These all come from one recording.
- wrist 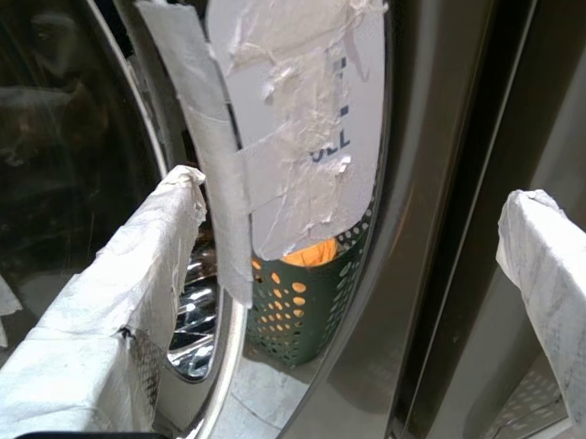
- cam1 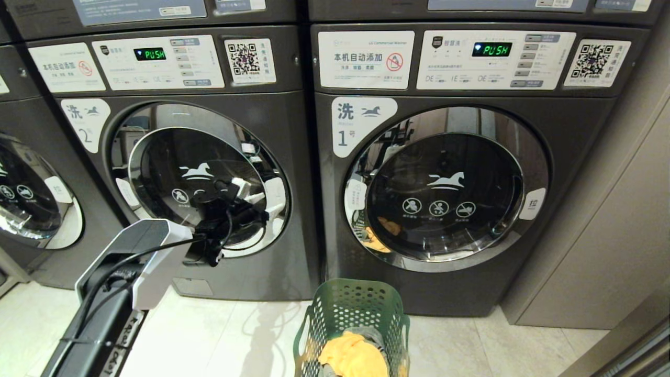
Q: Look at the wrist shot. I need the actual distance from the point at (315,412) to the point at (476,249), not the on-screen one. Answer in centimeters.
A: 13.2 cm
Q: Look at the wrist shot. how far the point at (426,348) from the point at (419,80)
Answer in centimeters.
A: 23.2 cm
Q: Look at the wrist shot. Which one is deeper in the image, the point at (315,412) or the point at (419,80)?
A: The point at (315,412)
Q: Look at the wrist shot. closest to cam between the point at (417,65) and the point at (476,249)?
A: The point at (417,65)
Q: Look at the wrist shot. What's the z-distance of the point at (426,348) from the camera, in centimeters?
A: 34.6 cm
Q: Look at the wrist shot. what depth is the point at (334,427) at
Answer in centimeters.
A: 32.6 cm
